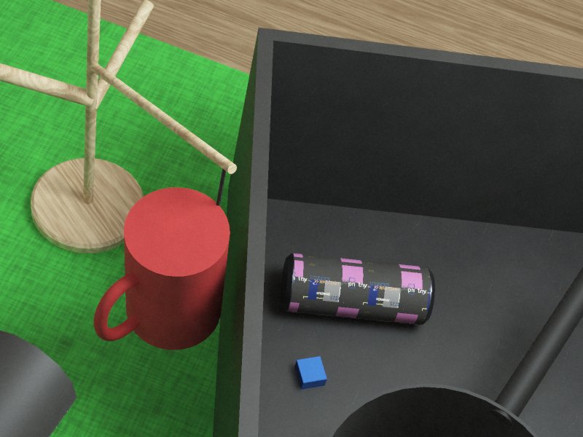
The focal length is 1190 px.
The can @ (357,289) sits 105.9 cm from the camera.
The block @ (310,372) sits 104.4 cm from the camera.
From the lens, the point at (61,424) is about 99.6 cm away.
